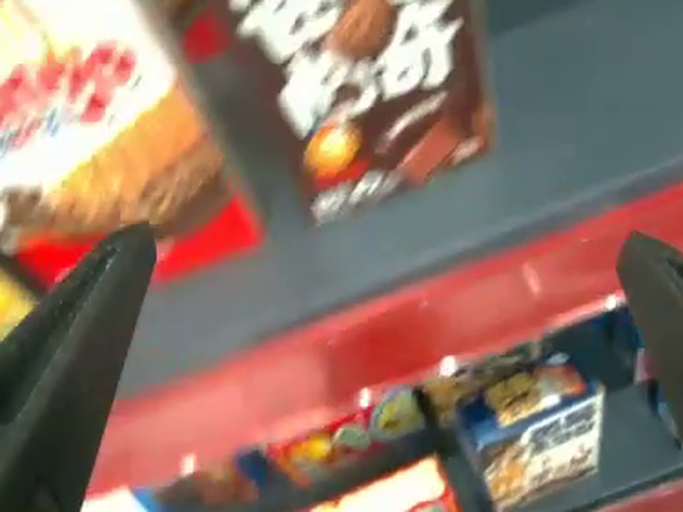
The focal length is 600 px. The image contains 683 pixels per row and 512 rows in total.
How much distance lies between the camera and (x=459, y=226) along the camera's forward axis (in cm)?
26.0

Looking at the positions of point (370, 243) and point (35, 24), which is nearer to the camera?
point (35, 24)

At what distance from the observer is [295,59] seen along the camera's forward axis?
0.723ft

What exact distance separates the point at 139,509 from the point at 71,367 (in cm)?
65.6

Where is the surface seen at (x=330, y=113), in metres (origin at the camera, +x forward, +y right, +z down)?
(0.240, -0.004, -0.056)

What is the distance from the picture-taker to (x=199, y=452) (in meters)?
0.26

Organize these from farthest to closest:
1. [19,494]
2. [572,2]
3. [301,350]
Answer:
1. [572,2]
2. [301,350]
3. [19,494]

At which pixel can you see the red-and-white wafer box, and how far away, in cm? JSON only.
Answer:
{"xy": [48, 112], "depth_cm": 21.6}

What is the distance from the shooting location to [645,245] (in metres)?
0.12

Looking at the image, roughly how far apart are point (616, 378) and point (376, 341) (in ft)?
1.56

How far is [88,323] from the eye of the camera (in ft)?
0.31

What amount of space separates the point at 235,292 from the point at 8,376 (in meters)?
0.19

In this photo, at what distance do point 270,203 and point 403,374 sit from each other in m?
0.11

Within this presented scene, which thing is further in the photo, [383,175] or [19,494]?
[383,175]

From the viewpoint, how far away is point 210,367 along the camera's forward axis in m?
0.25

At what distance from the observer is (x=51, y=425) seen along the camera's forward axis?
0.267 feet

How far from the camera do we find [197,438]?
0.849ft

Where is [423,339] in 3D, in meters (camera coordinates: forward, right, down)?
(0.253, 0.035, 0.035)
